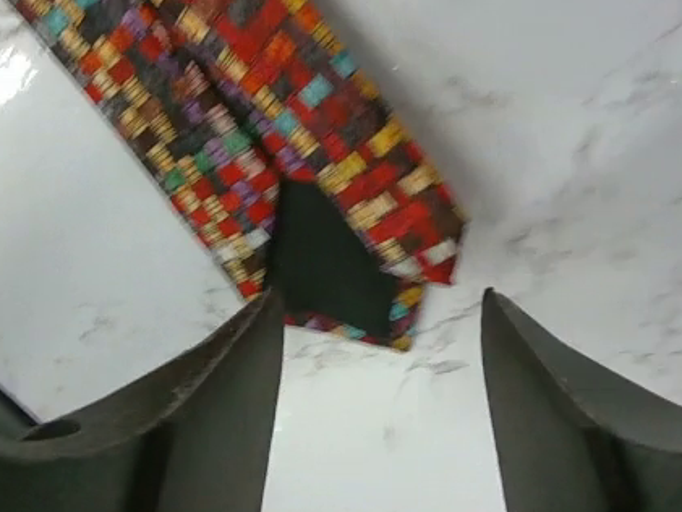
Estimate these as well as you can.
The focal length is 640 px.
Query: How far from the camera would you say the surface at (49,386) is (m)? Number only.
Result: 0.29
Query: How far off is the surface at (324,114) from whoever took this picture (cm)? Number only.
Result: 19
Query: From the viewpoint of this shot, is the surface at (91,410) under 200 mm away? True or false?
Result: True
